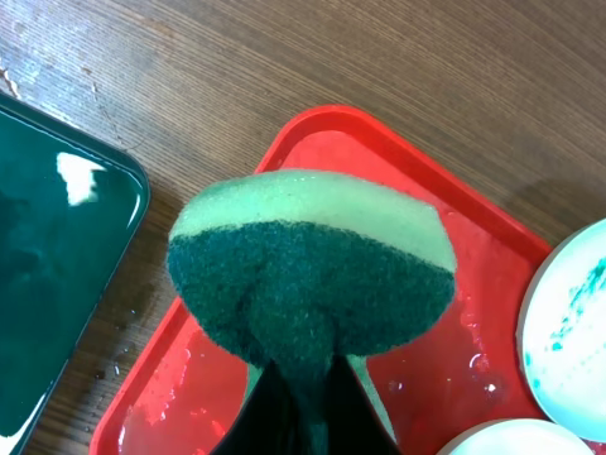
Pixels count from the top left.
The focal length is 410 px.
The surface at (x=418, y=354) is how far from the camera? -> Roughly 30.2 cm.
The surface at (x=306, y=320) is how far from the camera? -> Roughly 7.8 cm.
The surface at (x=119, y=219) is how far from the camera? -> Roughly 26.0 cm.
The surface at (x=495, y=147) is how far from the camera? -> Roughly 32.3 cm.
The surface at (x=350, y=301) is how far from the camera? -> Roughly 7.8 cm.
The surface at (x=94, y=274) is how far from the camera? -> Roughly 25.7 cm.
